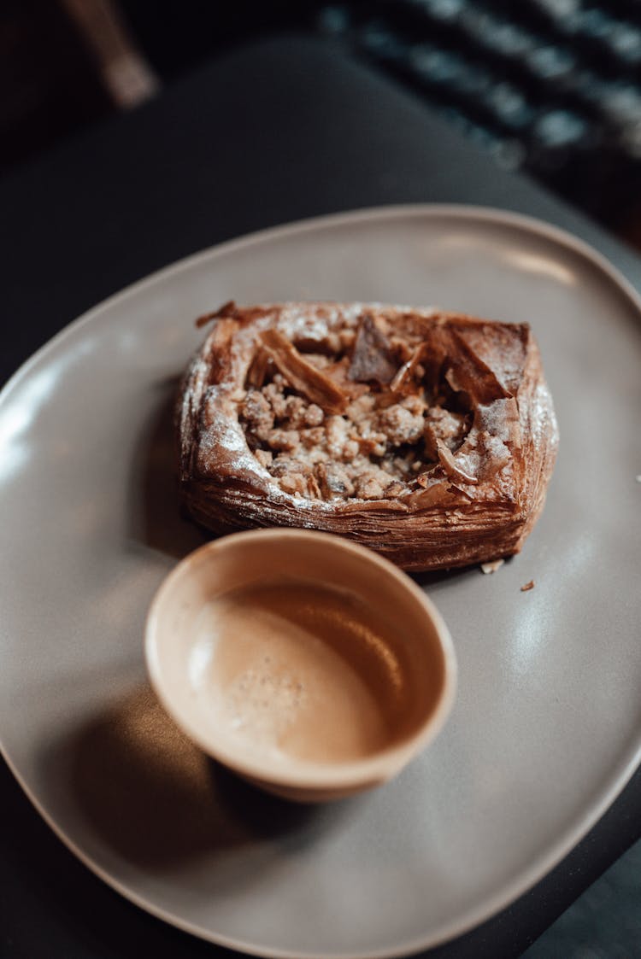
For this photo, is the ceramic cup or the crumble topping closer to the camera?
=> the ceramic cup
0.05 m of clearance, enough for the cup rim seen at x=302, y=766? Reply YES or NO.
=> NO
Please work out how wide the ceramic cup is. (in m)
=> 0.078 m
